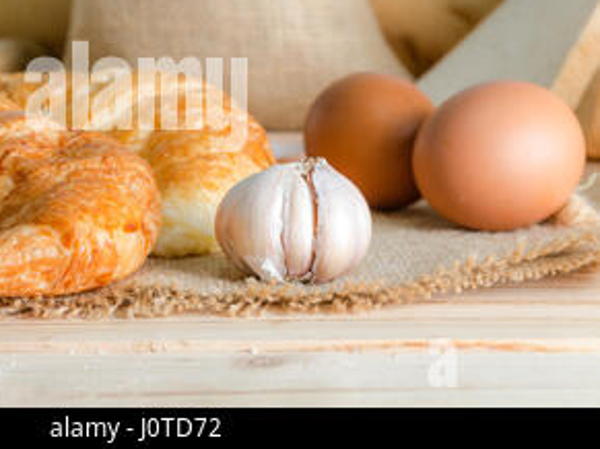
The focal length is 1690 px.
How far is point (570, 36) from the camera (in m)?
0.727
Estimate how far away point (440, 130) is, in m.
0.572
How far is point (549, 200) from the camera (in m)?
0.565
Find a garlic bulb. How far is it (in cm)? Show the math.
Position in the image: (295, 223)
Edges: (217, 223), (370, 221)
Span in pixels = sqrt((370 - 217)^2 + (223 - 221)^2) = 153 px
Real span ≈ 4.6 cm
Distance = focal length * real span / span in pixels = 1690 * 4.6 / 153 = 50.8 cm
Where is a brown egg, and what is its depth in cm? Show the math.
Position in the image: (500, 155)
Edges: (417, 176), (582, 136)
Span in pixels = sqrt((582 - 417)^2 + (176 - 136)^2) = 170 px
Real span ≈ 5.7 cm
Distance = focal length * real span / span in pixels = 1690 * 5.7 / 170 = 56.7 cm
